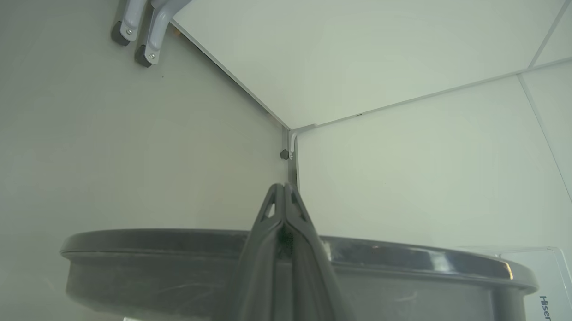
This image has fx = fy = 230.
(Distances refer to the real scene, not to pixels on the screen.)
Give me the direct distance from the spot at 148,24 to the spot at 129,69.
Approximately 184mm

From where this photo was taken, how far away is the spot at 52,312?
Approximately 378mm

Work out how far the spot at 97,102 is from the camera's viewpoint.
Approximately 551mm

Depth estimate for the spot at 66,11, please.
Approximately 527mm

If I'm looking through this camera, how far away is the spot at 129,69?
Approximately 653mm

